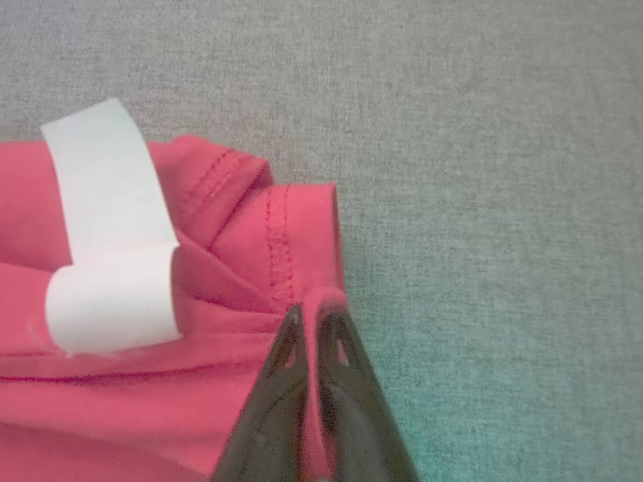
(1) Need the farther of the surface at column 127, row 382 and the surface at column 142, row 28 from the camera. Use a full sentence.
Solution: Given the surface at column 127, row 382 and the surface at column 142, row 28, the farther one from the lens is the surface at column 142, row 28.
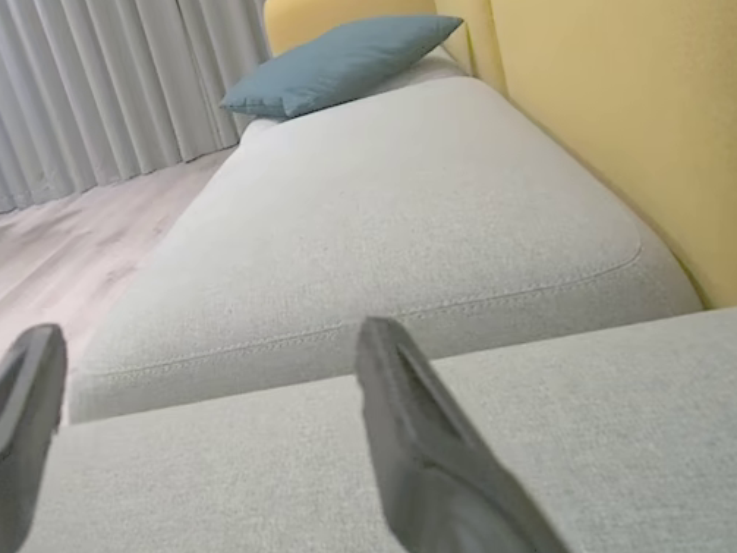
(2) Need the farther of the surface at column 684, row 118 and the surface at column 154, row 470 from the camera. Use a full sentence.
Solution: Given the surface at column 684, row 118 and the surface at column 154, row 470, the farther one from the lens is the surface at column 684, row 118.
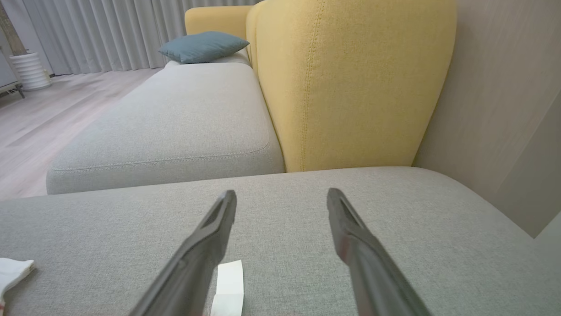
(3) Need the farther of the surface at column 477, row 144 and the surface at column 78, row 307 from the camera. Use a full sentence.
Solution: Given the surface at column 477, row 144 and the surface at column 78, row 307, the farther one from the lens is the surface at column 477, row 144.
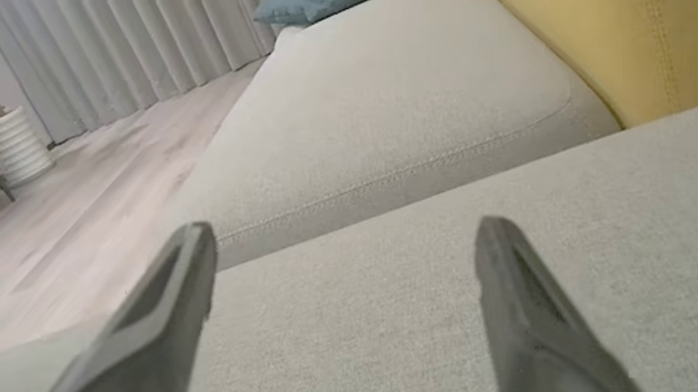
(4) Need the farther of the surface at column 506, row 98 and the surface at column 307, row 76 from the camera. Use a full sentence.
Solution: Given the surface at column 506, row 98 and the surface at column 307, row 76, the farther one from the lens is the surface at column 307, row 76.
